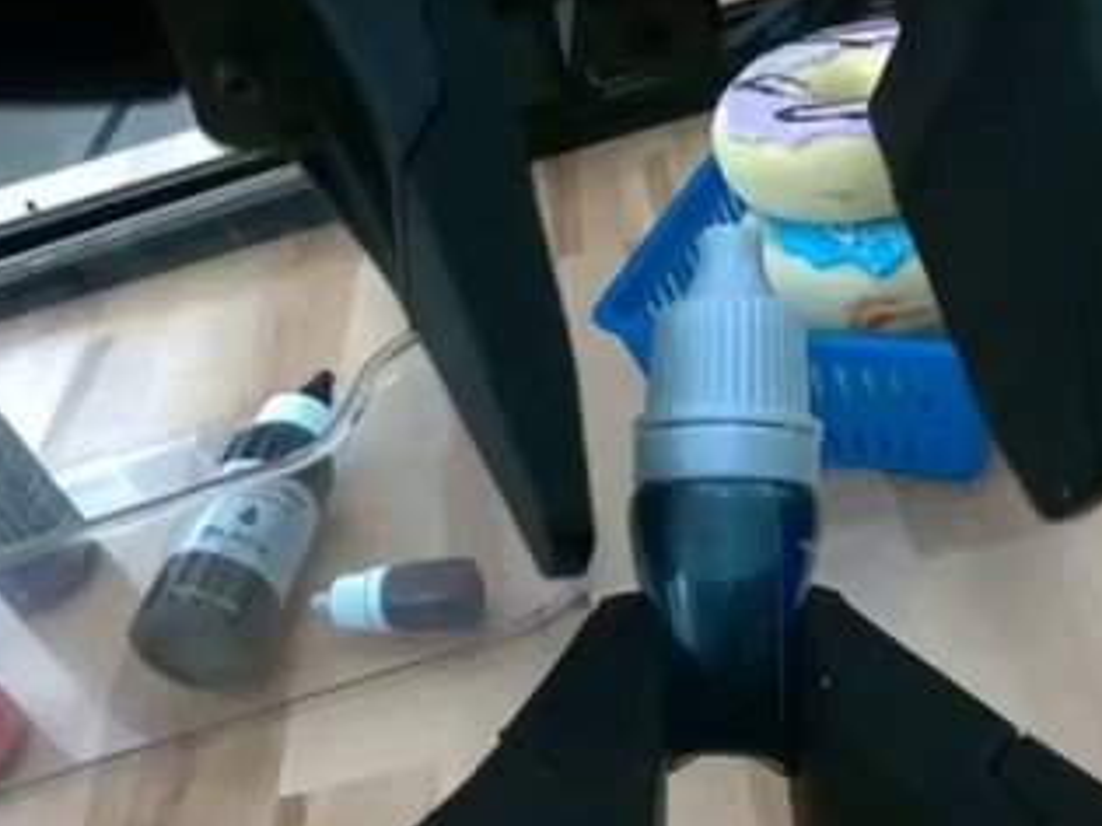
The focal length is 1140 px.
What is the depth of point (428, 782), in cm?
28.2
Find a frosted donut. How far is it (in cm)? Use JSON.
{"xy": [792, 131], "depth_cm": 29.9}
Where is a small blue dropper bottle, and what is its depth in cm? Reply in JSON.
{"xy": [729, 432], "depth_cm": 9.5}
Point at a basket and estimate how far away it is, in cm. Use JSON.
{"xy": [890, 393], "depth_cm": 29.2}
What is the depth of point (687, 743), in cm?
9.1
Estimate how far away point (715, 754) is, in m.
0.092
